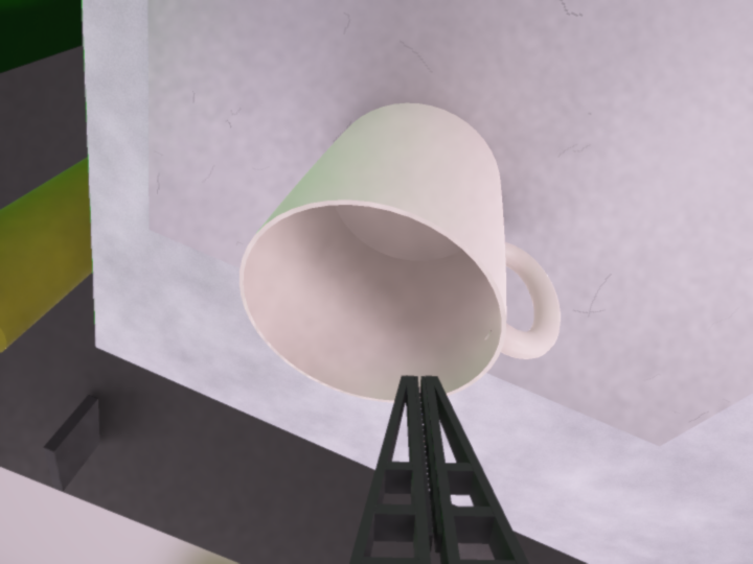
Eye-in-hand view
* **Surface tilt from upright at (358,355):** 1°
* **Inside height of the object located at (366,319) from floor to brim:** 8.7 cm
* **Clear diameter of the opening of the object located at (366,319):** 8.7 cm
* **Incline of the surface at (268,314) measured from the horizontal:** 89°
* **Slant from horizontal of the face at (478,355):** 89°
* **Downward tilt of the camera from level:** 48°
